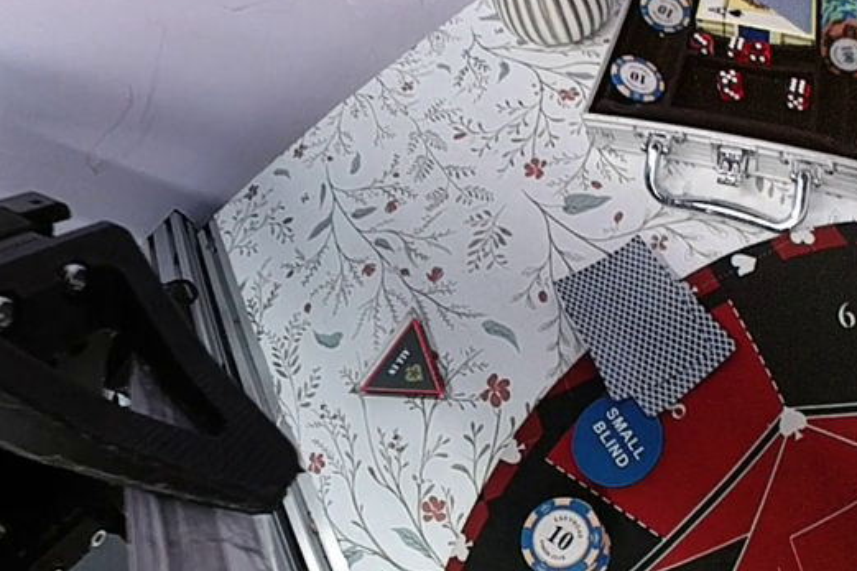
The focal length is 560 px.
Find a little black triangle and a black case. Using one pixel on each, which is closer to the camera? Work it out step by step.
Little black triangle: at (400, 367), depth ≈ 35.9 cm
Black case: at (718, 201), depth ≈ 27.9 cm
Comparison: 27.9 < 35.9
Closer: black case
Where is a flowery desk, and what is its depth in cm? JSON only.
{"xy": [440, 188], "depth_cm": 41.0}
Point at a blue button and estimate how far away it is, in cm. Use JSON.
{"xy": [619, 441], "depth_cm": 26.1}
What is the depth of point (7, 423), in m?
0.083
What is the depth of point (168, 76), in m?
0.508
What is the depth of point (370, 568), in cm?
31.1
